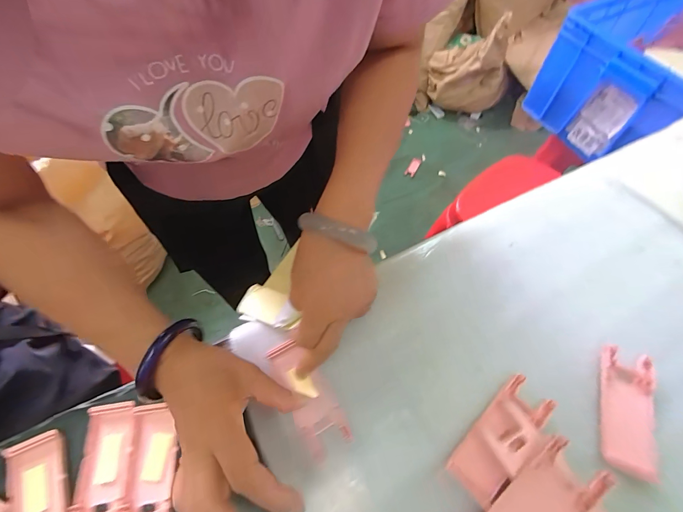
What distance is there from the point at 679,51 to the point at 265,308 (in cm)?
139.5

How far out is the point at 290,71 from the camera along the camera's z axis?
0.234 meters

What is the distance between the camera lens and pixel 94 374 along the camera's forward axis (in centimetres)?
52.7

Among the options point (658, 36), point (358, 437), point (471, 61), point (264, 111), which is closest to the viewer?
point (264, 111)

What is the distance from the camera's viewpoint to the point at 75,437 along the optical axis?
0.283 meters

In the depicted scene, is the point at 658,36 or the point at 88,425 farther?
the point at 658,36

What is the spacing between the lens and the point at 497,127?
1.485 m

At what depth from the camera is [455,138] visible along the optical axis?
1.489 meters

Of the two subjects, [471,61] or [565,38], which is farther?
[471,61]

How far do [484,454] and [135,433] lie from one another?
0.303 m

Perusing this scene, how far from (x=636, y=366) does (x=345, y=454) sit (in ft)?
0.919

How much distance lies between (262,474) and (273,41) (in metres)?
0.287

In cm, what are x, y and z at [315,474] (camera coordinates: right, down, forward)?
(-2.1, 17.8, 25.5)

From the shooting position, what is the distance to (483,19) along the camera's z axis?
1.480 meters

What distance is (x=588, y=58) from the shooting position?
67.8 centimetres

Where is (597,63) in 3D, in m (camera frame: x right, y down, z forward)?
(0.542, -0.407, 0.665)

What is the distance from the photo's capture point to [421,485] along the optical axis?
0.831 feet

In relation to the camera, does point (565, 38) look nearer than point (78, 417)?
No

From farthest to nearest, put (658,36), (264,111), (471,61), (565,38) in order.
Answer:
(471,61) > (658,36) > (565,38) > (264,111)

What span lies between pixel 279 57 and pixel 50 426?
371 mm

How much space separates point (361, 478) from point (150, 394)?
0.601 ft

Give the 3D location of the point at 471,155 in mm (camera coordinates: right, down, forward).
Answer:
(589, -452, 1420)

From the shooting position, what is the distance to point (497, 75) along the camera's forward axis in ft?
4.693
